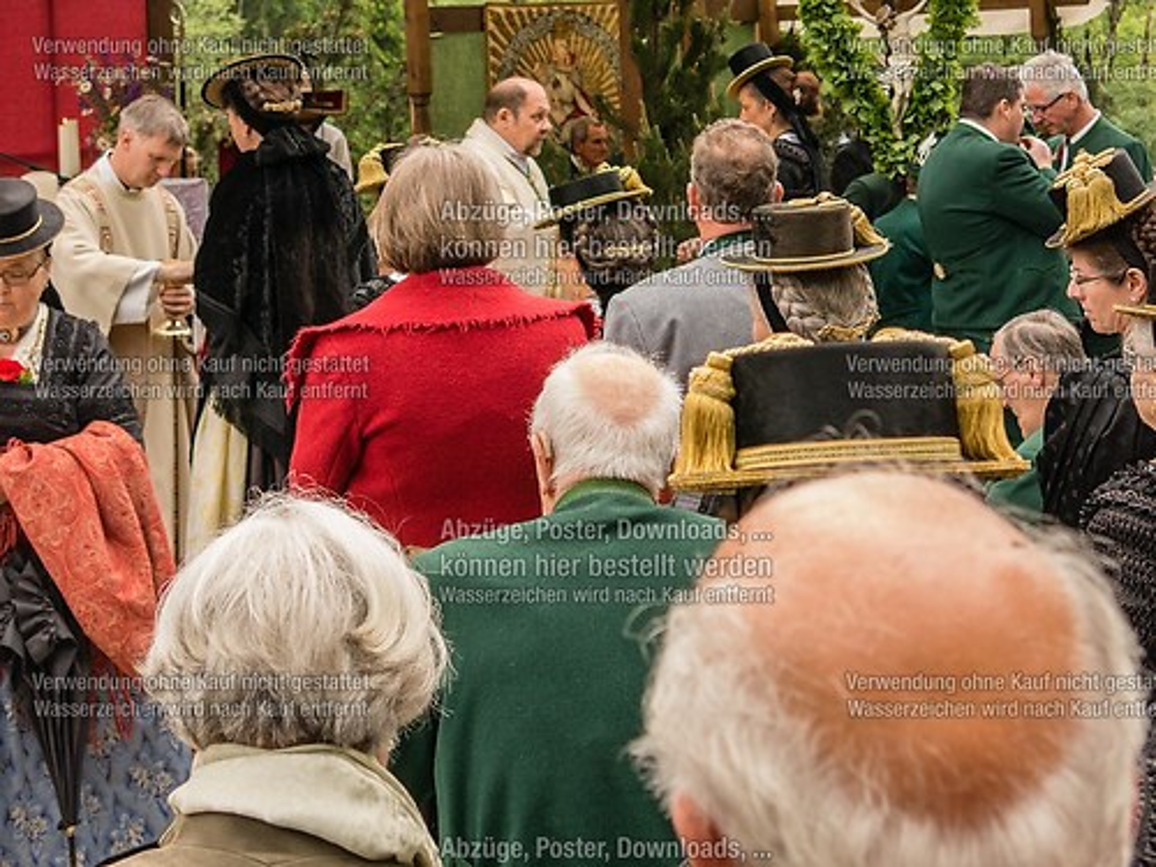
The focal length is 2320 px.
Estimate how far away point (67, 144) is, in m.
10.35
